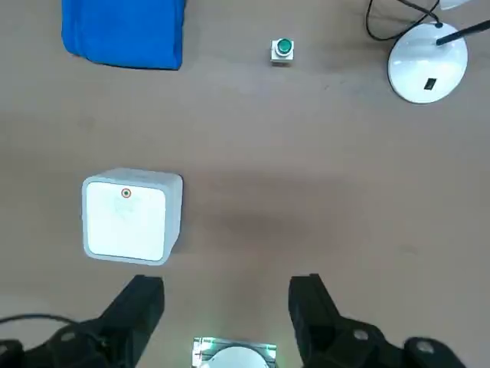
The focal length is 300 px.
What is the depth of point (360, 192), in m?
0.61
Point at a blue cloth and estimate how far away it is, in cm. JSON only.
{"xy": [123, 31], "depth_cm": 51.1}
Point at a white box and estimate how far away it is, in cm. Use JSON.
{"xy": [126, 218], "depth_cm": 50.2}
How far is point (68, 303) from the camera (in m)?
0.68
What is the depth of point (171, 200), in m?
0.52
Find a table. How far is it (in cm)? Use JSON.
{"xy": [321, 184], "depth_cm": 60.4}
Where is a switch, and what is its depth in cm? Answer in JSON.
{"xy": [430, 83], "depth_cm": 52.5}
